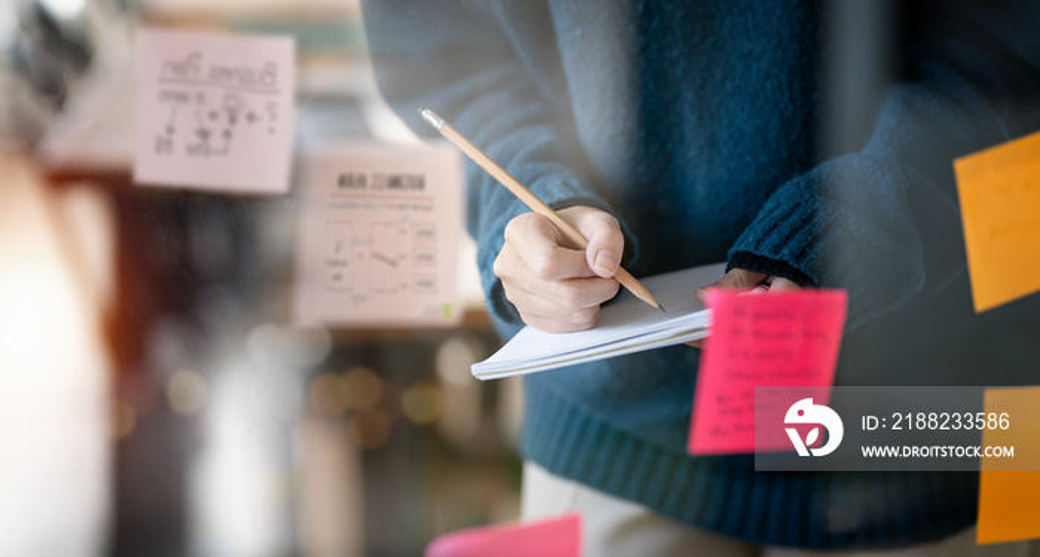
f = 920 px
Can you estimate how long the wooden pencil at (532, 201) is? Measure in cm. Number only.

15.8

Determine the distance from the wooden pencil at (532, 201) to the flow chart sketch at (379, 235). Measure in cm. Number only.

13.5

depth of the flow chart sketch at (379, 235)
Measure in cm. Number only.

56.5

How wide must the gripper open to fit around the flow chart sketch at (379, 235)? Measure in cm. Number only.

9.8

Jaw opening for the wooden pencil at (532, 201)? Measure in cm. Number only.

0.6

